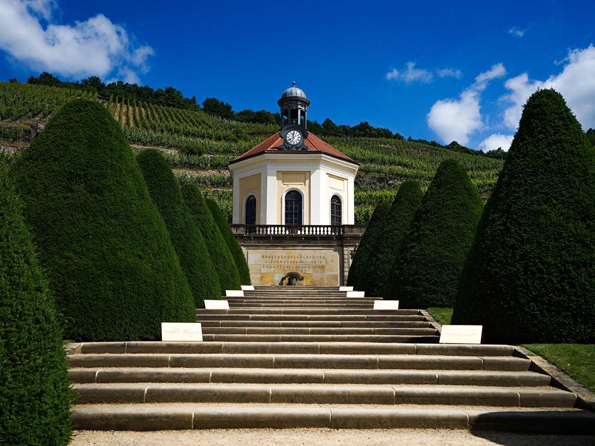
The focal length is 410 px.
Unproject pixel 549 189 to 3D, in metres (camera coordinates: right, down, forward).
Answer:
(4.71, -0.62, 7.87)

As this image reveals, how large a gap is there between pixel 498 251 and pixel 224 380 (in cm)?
543

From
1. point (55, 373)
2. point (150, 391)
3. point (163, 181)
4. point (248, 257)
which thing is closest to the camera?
point (55, 373)

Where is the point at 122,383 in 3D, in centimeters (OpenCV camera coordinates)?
(-270, 248, 633)

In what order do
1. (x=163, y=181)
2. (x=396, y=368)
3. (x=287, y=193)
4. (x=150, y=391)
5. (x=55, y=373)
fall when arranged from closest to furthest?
(x=55, y=373) → (x=150, y=391) → (x=396, y=368) → (x=163, y=181) → (x=287, y=193)

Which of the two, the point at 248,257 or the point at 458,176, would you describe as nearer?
the point at 458,176

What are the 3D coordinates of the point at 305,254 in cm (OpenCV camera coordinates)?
(45, 193, 2536)

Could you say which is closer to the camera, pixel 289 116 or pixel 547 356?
pixel 547 356

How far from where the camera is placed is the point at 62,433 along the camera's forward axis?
4.15m

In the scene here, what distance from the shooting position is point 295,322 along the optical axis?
33.2 feet

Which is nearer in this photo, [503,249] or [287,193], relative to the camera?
[503,249]

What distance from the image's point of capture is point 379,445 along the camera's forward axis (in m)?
4.83

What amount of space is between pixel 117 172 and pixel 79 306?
2.69m

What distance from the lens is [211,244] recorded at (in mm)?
13985

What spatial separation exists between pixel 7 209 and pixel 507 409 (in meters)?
6.77

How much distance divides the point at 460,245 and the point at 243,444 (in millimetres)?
8639

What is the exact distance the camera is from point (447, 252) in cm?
1138

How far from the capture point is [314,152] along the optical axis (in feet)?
95.8

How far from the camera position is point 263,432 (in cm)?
520

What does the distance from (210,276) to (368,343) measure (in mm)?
5591

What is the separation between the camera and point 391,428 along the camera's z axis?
5.41m

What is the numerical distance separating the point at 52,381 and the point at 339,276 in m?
21.9

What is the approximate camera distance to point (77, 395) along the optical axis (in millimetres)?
4818
